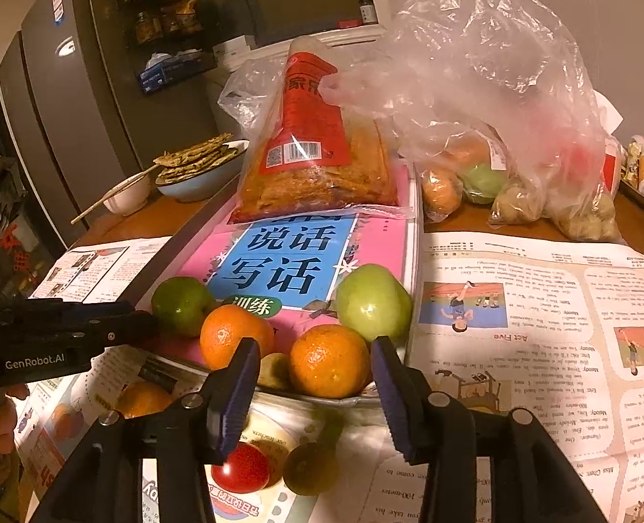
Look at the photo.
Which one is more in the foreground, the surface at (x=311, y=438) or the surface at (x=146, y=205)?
surface at (x=311, y=438)
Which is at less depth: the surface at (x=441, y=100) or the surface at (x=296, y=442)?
surface at (x=296, y=442)
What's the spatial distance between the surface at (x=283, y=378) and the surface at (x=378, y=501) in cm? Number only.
8.0
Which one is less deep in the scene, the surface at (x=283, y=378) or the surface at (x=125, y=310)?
surface at (x=283, y=378)
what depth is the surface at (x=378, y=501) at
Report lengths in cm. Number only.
10.0
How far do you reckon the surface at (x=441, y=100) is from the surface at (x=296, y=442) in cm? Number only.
27.9
